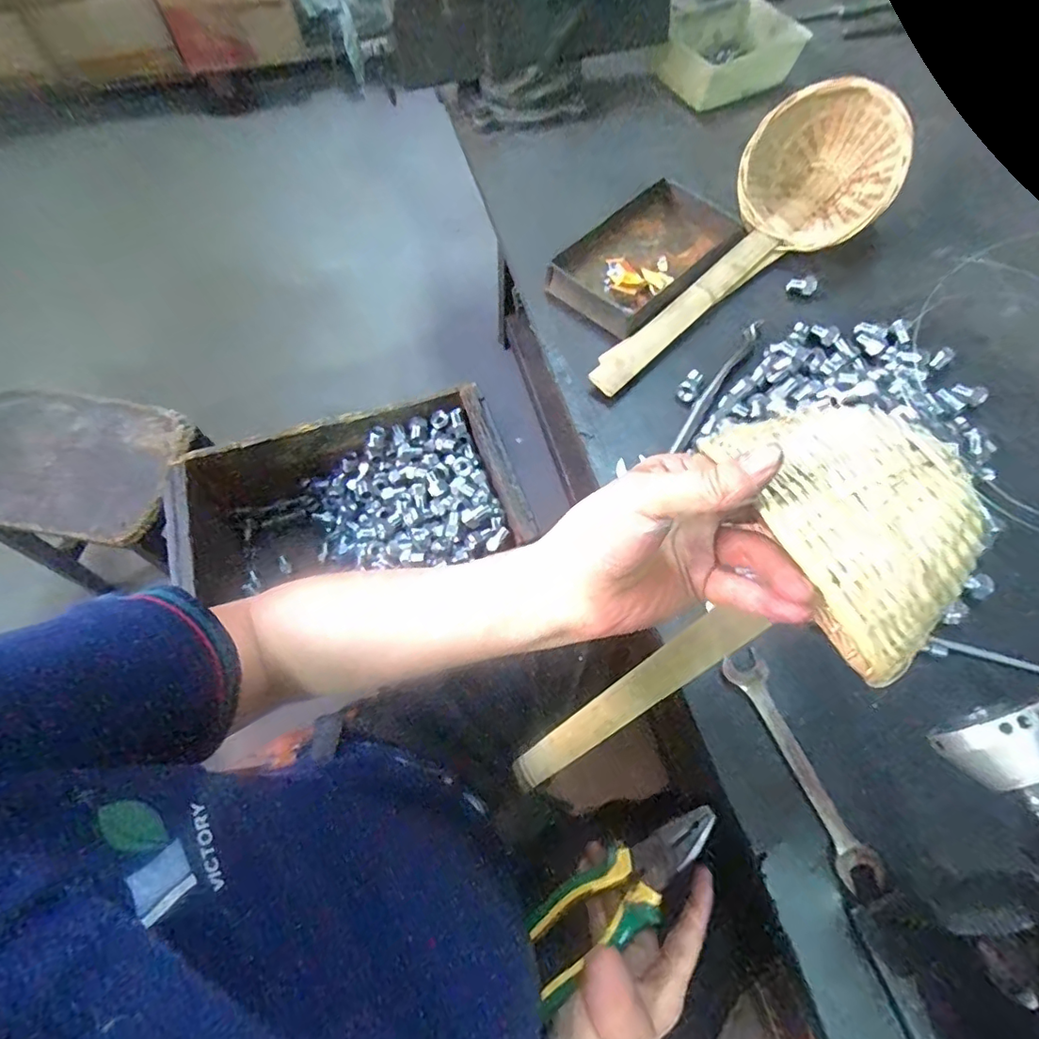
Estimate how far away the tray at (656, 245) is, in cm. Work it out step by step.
Opposite edges: (576, 313), (704, 199)
True size across the line of sight ~ 21.0 cm
Apparent size = sqrt((704 - 576)**2 + (313 - 199)**2) = 171 px
Focal length ~ 540 px
Depth = focal length * true size / apparent size = 540 * 21.0 / 171 = 66.3 cm
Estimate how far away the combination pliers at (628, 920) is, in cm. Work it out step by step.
Opposite edges: (708, 807), (545, 1022)
True size across the line of sight ~ 19.9 cm
Apparent size = sqrt((708 - 545)**2 + (1022 - 807)**2) = 270 px
Depth = focal length * true size / apparent size = 540 * 19.9 / 270 = 39.8 cm
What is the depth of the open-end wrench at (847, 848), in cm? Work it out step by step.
Opposite edges: (734, 655), (876, 896)
True size across the line of sight ~ 21.2 cm
Apparent size = sqrt((876 - 734)**2 + (896 - 655)**2) = 280 px
Depth = focal length * true size / apparent size = 540 * 21.2 / 280 = 40.9 cm
